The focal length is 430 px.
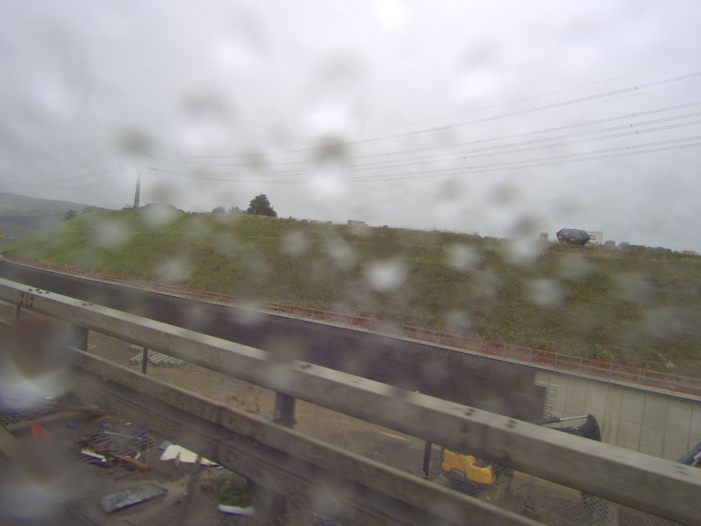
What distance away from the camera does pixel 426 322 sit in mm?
43629

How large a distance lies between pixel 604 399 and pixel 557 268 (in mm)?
17183

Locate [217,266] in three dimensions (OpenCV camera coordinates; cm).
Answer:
(-2157, 52, 6979)

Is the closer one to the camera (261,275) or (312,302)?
(312,302)

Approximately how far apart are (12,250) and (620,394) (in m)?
36.8

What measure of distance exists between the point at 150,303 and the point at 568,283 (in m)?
56.6

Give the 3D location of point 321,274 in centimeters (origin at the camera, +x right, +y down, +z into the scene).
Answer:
(-389, 142, 5780)

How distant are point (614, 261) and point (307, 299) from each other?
3374cm

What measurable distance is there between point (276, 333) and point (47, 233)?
4582 cm

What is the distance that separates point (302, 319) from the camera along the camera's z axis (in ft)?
157

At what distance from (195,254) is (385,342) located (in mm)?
47811

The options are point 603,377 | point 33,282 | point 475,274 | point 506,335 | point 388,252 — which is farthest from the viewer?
point 388,252

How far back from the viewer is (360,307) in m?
48.2

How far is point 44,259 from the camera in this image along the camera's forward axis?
453cm

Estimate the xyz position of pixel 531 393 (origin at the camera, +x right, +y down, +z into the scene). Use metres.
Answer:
(14.25, 9.92, 34.22)

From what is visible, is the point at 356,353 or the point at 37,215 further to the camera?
the point at 356,353

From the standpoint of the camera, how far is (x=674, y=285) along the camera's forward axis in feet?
132

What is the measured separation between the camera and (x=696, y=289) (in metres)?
39.2

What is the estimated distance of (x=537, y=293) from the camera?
43.5 meters

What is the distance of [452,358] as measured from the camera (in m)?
37.9

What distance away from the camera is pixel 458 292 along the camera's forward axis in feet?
153

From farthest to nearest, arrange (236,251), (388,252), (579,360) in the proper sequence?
(236,251) > (388,252) > (579,360)

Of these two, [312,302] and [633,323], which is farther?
[312,302]
